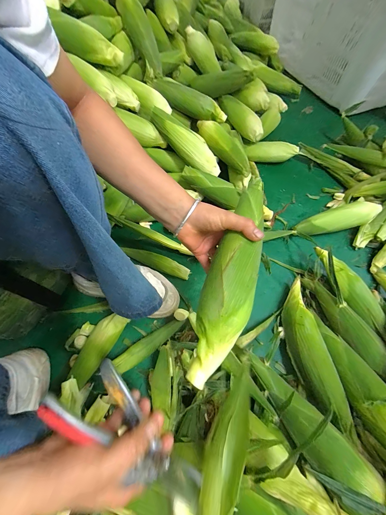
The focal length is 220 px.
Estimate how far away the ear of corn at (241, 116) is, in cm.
72.7
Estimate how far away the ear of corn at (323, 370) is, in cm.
44.7
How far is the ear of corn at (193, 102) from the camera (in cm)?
68.1
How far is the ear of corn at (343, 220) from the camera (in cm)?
60.3
